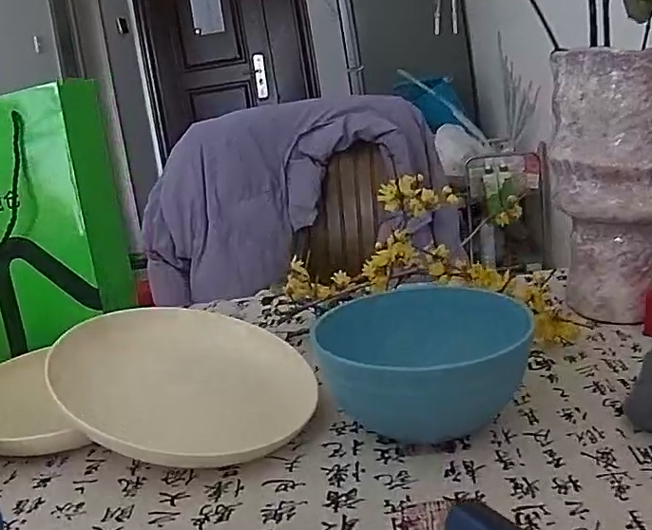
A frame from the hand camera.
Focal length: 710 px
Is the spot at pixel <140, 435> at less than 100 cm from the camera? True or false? True.
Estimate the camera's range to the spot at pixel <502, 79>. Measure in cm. About 249.2 cm.
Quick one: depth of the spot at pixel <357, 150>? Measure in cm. About 124.8 cm.
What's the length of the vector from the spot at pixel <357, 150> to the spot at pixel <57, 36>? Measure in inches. About 109.3 in.
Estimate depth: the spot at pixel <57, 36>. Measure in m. About 3.397 m.
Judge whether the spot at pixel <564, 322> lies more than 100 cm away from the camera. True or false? False.
